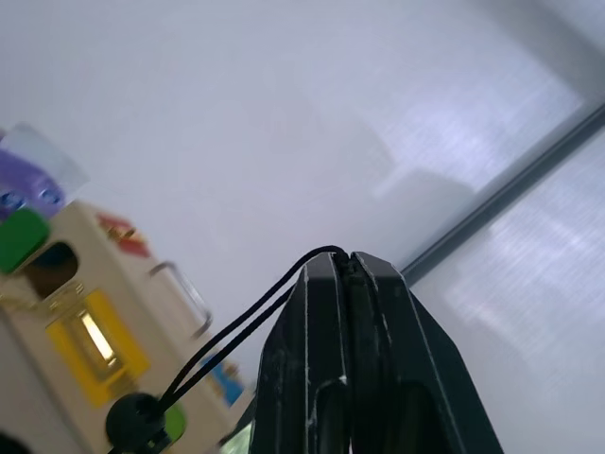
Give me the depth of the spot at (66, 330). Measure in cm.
Approximately 35.1 cm
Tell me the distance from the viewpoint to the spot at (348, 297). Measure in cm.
Approximately 7.4 cm
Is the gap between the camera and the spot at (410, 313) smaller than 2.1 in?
No
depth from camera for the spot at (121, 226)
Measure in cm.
Approximately 44.0 cm
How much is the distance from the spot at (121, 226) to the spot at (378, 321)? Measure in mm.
Approximately 435 mm
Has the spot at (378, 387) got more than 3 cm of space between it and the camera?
Yes
